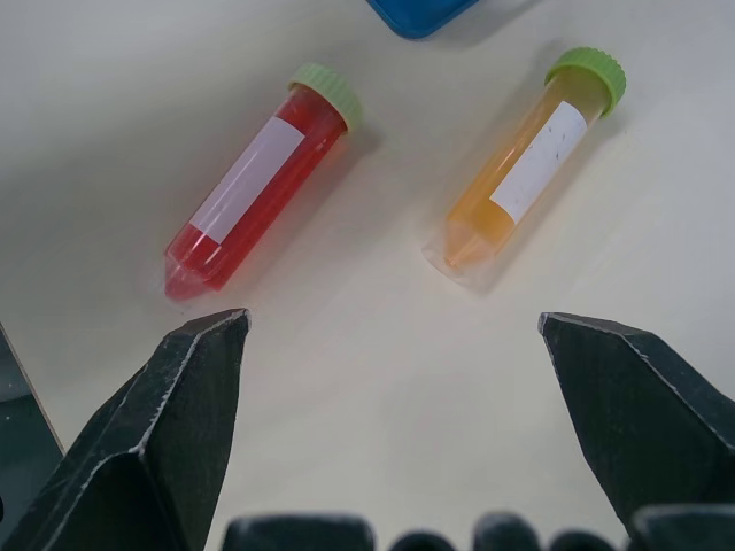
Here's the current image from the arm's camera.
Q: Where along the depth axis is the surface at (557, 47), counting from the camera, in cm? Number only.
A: 23.0
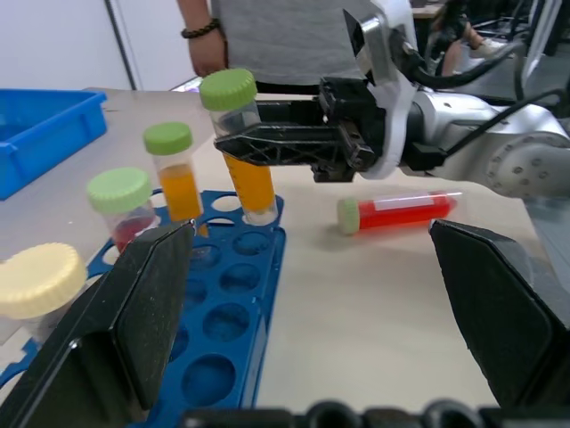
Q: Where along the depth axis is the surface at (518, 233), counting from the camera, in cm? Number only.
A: 31.5
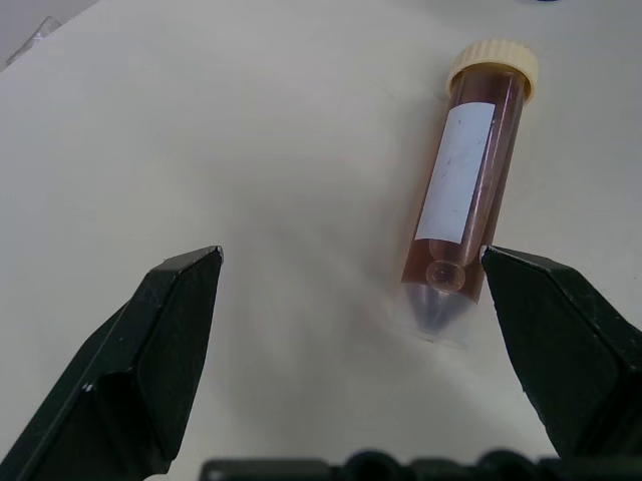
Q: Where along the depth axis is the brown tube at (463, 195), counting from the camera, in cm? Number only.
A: 13.8
